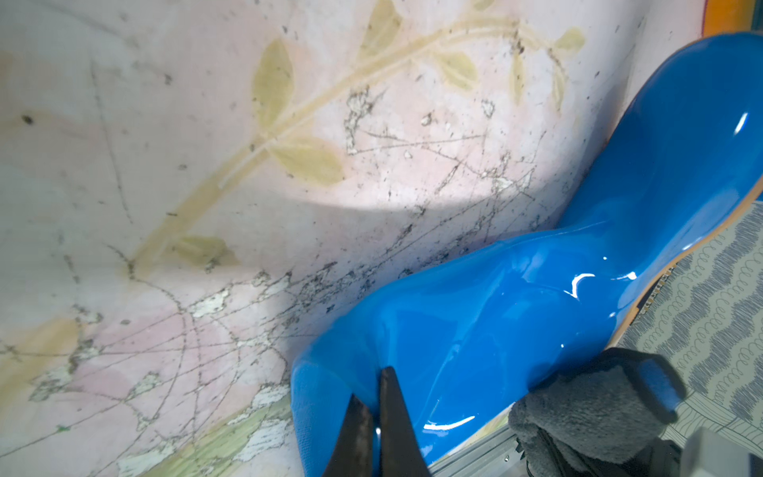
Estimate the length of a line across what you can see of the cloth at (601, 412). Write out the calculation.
Actual span: about 14.4 cm
Edge pixels: (524, 450), (678, 375)
Apparent span = sqrt((678 - 524)^2 + (450 - 375)^2) = 171 px
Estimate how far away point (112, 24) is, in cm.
6.6
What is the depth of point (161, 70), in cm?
7.3
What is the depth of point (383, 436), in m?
0.066
